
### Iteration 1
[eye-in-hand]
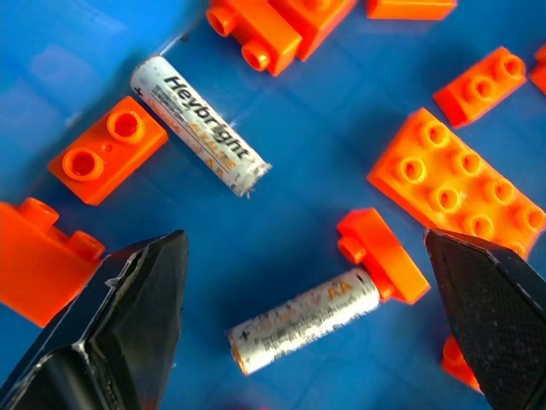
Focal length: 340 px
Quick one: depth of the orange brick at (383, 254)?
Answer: 10.6 centimeters
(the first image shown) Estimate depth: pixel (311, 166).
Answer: 11.7 centimeters

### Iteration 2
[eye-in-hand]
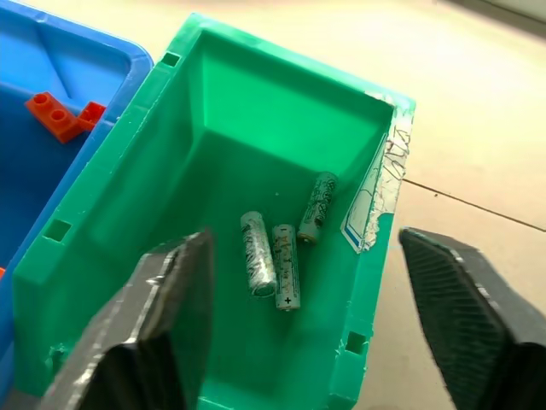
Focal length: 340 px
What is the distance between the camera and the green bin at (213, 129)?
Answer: 23.7 centimeters
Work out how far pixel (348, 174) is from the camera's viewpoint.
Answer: 22.4 centimeters
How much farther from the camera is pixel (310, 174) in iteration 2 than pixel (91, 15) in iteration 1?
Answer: 13.3 centimeters
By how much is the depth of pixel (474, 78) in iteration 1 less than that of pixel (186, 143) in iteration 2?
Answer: 9.7 centimeters
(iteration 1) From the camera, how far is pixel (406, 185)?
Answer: 11.2 centimeters
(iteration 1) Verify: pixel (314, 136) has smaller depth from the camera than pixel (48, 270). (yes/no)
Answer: No
